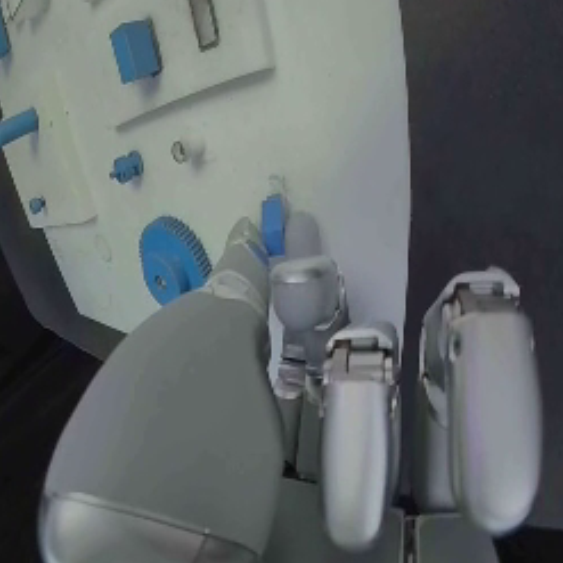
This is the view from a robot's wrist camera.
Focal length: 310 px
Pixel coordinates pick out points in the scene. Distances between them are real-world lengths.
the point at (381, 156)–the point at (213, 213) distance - 9.5 centimetres
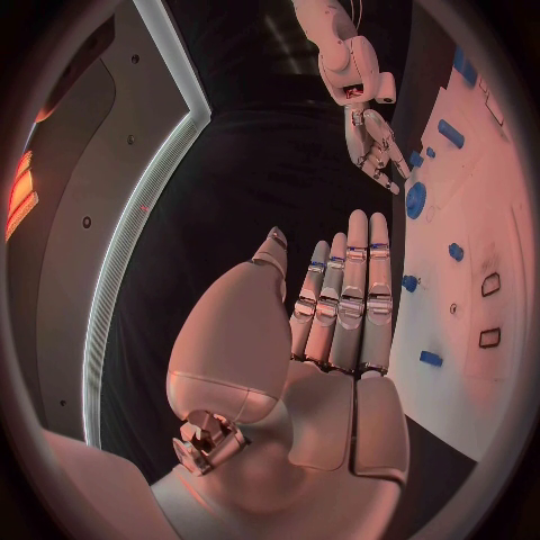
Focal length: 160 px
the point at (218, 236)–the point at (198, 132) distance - 109.4 centimetres
